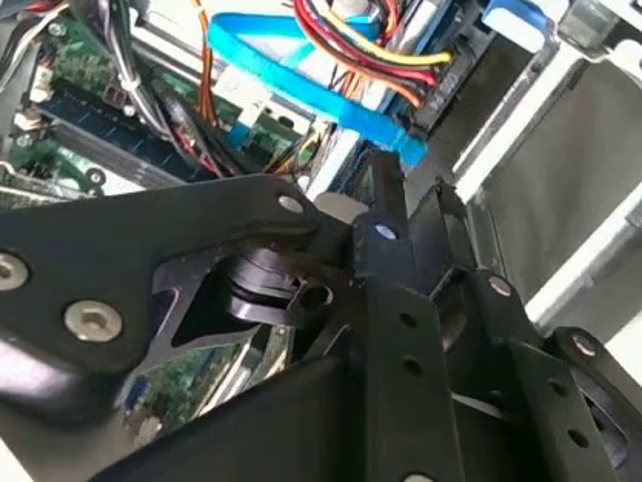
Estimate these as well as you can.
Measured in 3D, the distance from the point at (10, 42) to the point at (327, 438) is 12.8 inches.
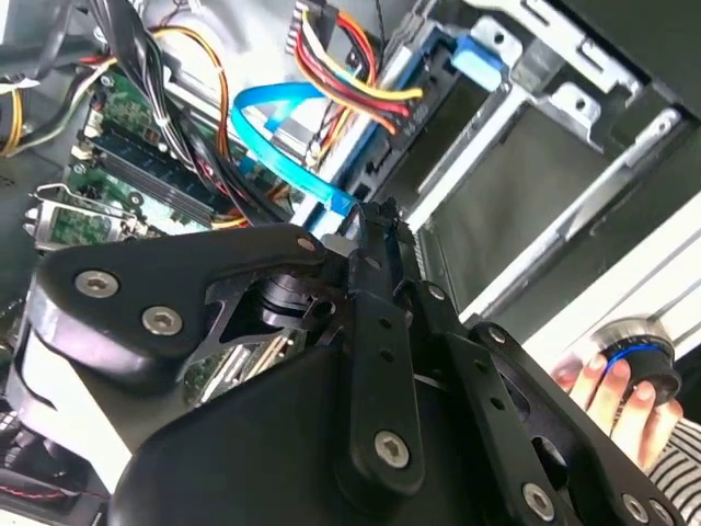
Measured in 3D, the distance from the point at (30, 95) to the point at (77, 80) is 1.8 inches.
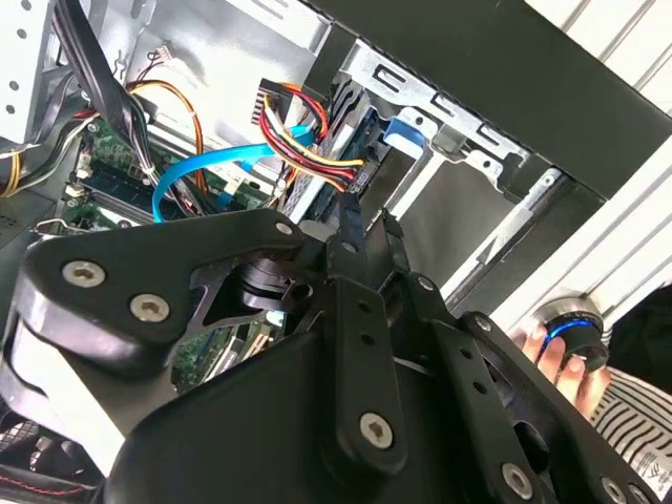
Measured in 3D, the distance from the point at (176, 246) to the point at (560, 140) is 5.6 inches.
